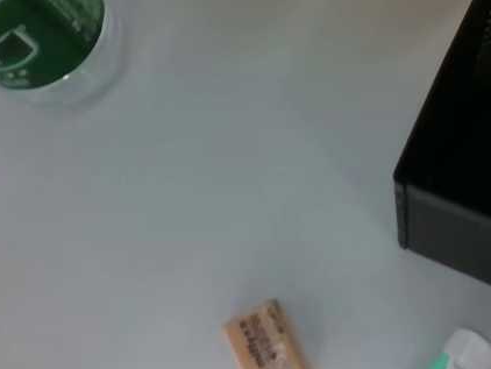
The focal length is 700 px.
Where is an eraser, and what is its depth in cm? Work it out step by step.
Position in the image: (261, 335)
Edge pixels: (239, 365), (296, 339)
Size in the image = √((296 - 239)² + (365 - 339)²) = 63 px
Physical size ≈ 2.2 cm
Distance from the camera = focal length · physical size / size in the image = 700 · 2.2 / 63 = 24.4 cm
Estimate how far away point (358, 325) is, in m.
0.258
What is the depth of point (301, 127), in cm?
28.2
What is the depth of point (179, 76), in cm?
29.7
